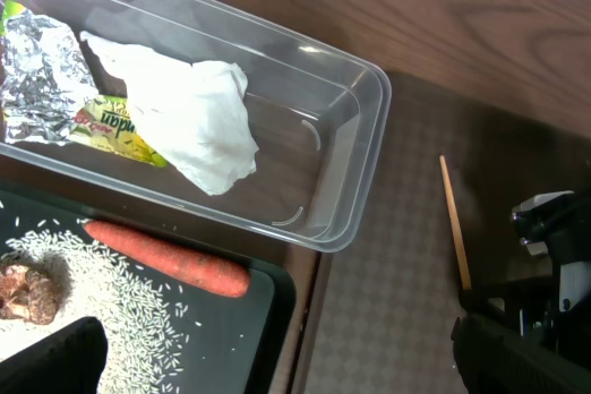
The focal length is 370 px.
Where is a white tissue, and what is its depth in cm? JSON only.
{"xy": [189, 117], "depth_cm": 29.1}
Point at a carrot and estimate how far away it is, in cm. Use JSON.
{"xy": [204, 271], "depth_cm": 28.4}
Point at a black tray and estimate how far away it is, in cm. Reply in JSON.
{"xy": [239, 335], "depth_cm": 30.7}
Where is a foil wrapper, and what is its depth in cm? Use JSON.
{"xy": [48, 88], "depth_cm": 28.2}
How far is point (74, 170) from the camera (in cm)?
22.9
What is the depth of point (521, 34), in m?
0.397
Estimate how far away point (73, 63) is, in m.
0.288
